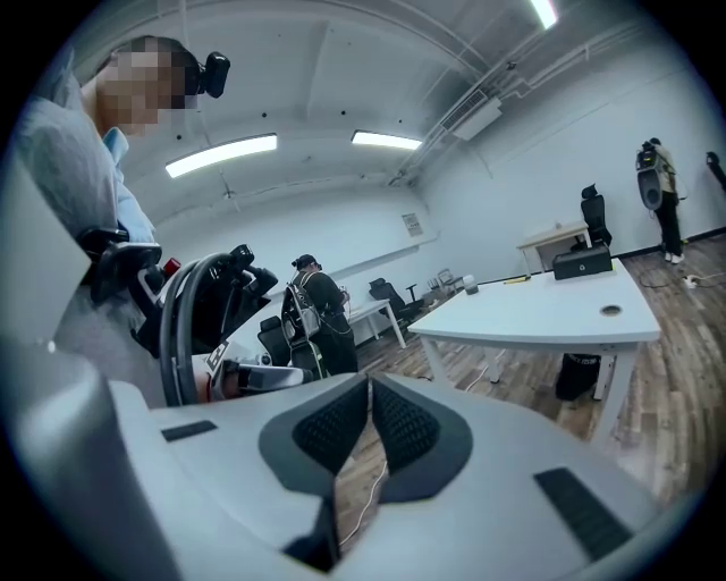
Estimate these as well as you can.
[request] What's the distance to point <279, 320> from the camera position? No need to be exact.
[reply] 2.5 m
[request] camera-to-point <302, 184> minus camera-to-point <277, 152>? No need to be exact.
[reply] 0.7 m
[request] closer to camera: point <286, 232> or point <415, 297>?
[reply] Point <286, 232>
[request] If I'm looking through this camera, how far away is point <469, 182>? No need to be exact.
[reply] 2.9 m
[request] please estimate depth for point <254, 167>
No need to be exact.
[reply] 1.9 m
